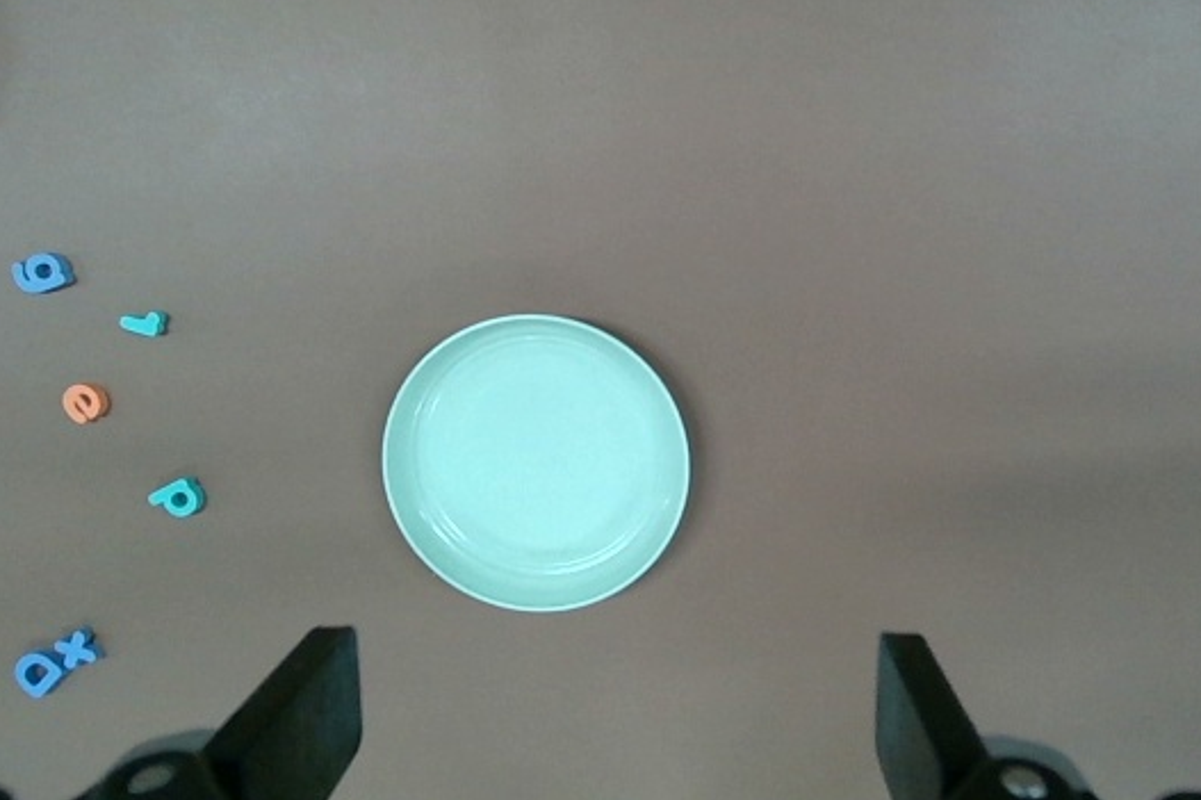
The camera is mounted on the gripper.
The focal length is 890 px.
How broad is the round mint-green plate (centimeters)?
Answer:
19.5 cm
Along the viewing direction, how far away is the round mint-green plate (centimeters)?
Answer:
58.3 cm
